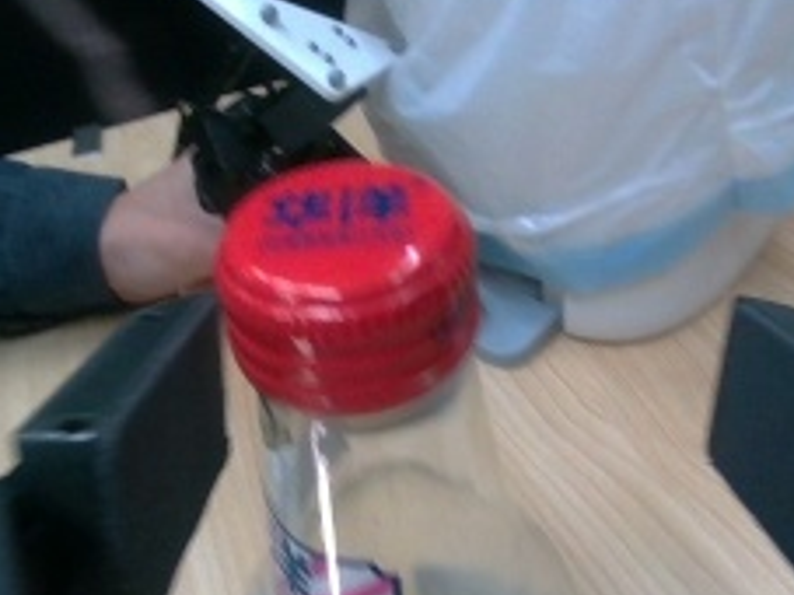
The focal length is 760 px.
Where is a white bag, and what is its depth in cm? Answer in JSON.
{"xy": [648, 40], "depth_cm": 24.0}
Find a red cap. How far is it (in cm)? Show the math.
Pixel: (348, 281)
Opposite edges: (348, 162), (348, 411)
Size in the image = 411 − 162 = 249 px
Actual size ≈ 2.5 cm
Depth = focal length × actual size ÷ size in the image = 760 × 2.5 ÷ 249 = 7.6 cm
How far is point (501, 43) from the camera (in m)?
0.25
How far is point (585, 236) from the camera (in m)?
0.30
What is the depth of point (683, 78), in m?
0.25
